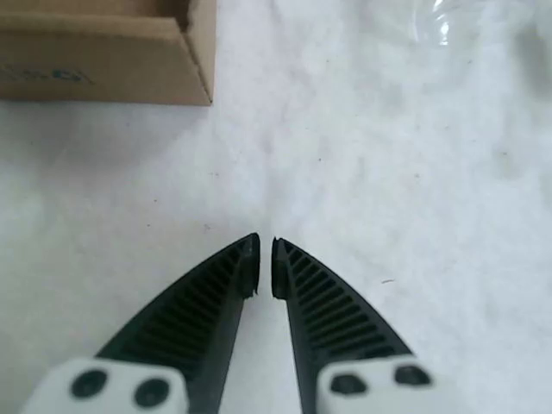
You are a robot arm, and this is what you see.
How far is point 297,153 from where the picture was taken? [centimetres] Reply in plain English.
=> Looks like 15.4 centimetres.
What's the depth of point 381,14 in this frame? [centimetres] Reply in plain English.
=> 15.8 centimetres from the camera.
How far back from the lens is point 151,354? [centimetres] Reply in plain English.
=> It's about 8.5 centimetres away.
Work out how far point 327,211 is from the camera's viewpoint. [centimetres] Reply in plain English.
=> It's roughly 15.3 centimetres from the lens.
